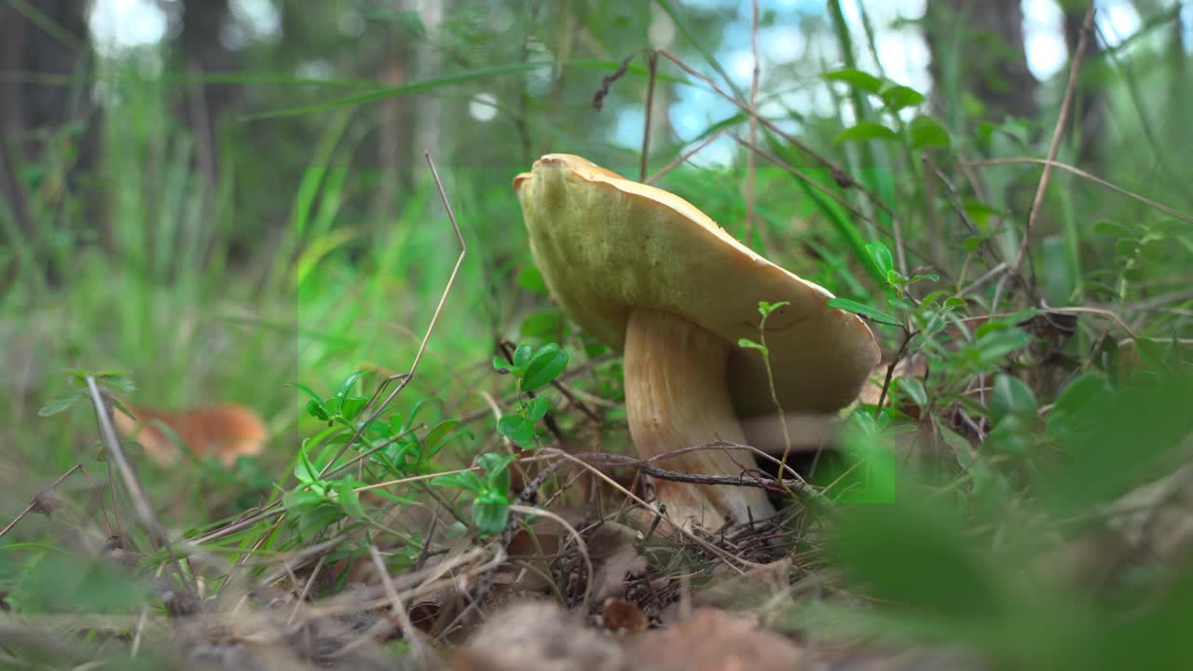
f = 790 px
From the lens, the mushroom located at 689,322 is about 23.9 centimetres away.
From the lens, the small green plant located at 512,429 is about 19.3 centimetres away.
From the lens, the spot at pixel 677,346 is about 24.4 centimetres away.
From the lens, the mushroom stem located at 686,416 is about 24.4 centimetres away.
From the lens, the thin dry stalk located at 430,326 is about 20.4 centimetres away.
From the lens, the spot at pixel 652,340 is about 24.5 centimetres away.
